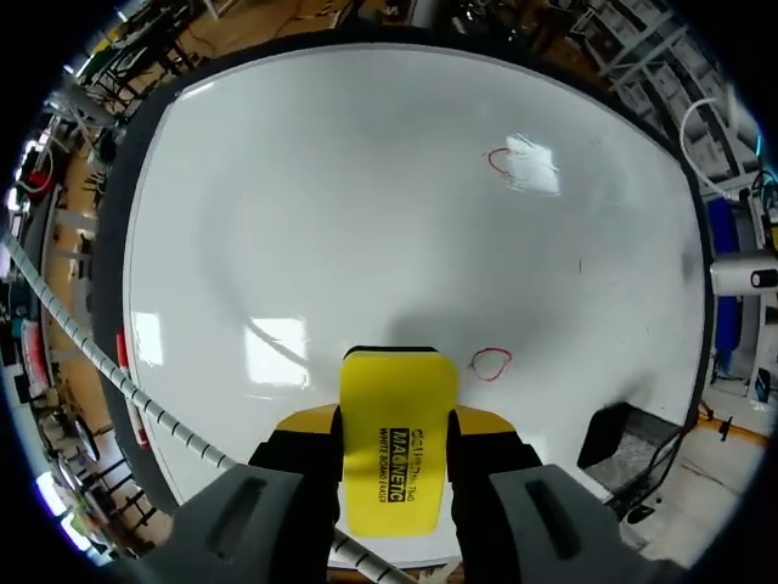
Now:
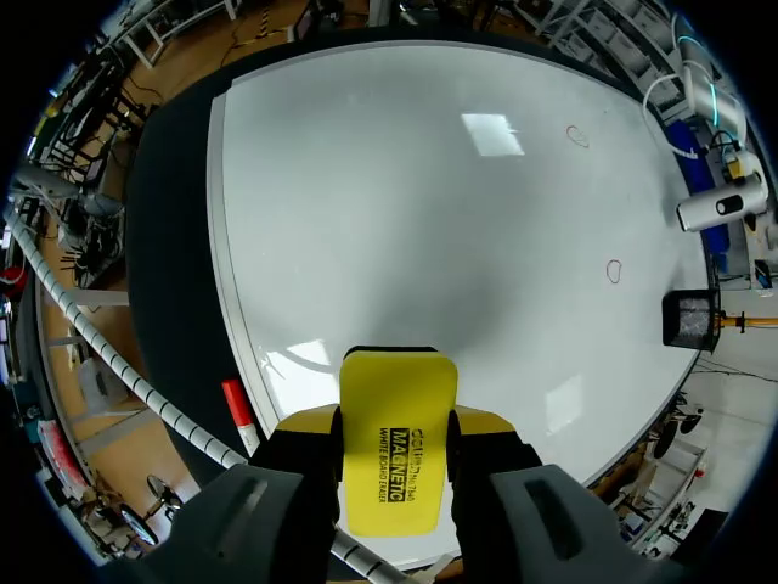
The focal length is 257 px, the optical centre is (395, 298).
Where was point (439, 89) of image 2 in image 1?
[316, 103]
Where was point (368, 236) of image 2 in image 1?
[190, 258]
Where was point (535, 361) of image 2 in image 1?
hidden
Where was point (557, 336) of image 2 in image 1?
hidden
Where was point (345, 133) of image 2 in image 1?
[211, 158]
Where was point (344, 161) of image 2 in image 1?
[199, 187]
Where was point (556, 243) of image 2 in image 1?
[372, 306]
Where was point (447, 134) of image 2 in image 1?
[288, 159]
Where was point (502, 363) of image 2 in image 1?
[266, 408]
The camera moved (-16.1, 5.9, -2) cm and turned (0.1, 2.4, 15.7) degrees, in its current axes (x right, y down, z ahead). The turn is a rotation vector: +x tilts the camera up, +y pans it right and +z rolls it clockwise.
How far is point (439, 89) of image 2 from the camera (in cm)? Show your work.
Match in image 1: (316, 103)
Lens distortion: too large to triangulate
Estimated depth ≈ 18.4 cm
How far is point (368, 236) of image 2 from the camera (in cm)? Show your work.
Match in image 1: (190, 258)
Lens distortion: too large to triangulate
Estimated depth ≈ 17.4 cm
